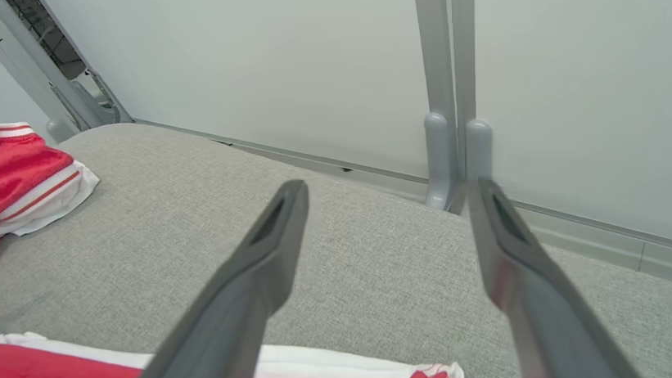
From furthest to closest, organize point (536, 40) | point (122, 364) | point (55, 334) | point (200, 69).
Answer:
point (200, 69) > point (536, 40) > point (55, 334) > point (122, 364)

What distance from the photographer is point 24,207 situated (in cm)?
41.7

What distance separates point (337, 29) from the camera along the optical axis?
607 millimetres

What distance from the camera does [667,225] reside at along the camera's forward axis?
0.525 m

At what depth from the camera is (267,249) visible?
0.086 meters

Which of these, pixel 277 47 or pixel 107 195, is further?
pixel 277 47

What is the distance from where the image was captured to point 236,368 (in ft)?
0.230

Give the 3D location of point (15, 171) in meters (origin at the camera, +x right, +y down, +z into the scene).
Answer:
(-0.319, -0.018, 0.425)

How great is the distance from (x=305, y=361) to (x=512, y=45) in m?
0.429

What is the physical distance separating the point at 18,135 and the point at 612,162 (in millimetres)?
703

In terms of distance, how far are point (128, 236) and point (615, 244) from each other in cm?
63.0

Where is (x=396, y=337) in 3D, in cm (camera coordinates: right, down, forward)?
(4.0, 9.6, 26.5)

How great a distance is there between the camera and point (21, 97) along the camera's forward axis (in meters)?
0.887

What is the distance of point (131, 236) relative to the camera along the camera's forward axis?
1.306 ft

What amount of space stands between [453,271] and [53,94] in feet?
3.340

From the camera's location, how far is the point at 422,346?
0.258 metres

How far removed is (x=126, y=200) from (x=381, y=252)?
28.5 centimetres

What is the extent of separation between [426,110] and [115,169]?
43.5 centimetres

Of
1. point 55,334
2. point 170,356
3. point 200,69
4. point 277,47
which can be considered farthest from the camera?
point 200,69

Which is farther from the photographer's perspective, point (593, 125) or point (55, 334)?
point (593, 125)

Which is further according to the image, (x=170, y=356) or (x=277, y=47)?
(x=277, y=47)

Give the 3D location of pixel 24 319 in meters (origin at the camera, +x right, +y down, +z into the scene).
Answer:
(-0.256, 0.107, 0.358)

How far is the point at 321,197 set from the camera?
38.9cm
